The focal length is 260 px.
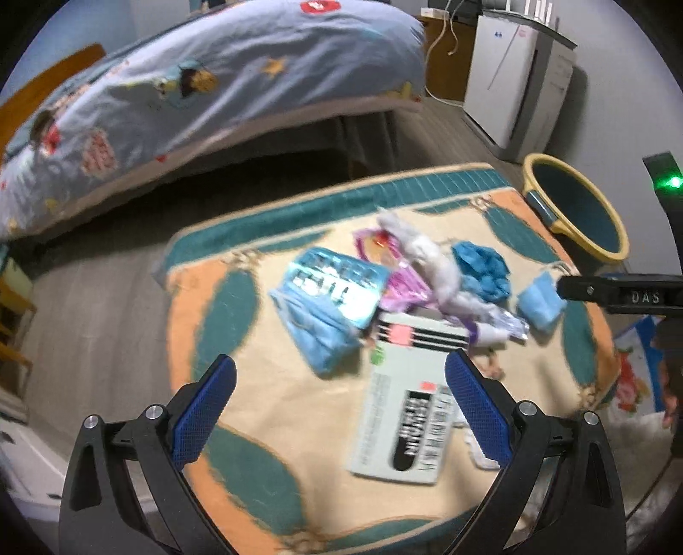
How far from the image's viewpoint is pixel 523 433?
54mm

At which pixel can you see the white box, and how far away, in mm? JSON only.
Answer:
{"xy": [406, 409], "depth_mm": 170}

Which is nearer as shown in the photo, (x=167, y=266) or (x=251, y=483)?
(x=251, y=483)

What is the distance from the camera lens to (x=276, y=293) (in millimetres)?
225

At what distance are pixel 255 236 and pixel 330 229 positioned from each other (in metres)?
0.090

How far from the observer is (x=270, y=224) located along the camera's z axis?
0.300 meters

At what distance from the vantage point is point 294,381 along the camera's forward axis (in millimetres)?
214

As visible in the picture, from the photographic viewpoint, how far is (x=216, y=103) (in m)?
0.387

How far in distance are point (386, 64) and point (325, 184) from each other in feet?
1.315

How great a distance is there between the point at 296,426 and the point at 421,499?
125mm

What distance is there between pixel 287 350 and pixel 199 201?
2.217 ft

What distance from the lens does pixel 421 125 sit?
2.988ft

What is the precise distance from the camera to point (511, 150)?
2.474 feet

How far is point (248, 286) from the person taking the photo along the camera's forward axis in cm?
26.6

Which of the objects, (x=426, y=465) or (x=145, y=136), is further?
(x=145, y=136)

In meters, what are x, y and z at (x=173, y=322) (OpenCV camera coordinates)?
(-0.185, 0.045, 0.243)

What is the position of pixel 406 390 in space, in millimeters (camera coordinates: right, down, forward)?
(47, 78, 175)

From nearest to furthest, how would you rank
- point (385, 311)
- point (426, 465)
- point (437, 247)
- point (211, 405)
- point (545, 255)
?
point (211, 405) → point (426, 465) → point (385, 311) → point (437, 247) → point (545, 255)
